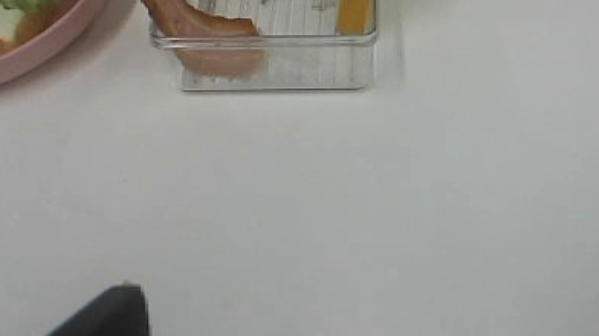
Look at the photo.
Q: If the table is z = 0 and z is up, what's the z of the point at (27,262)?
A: About 0.0 cm.
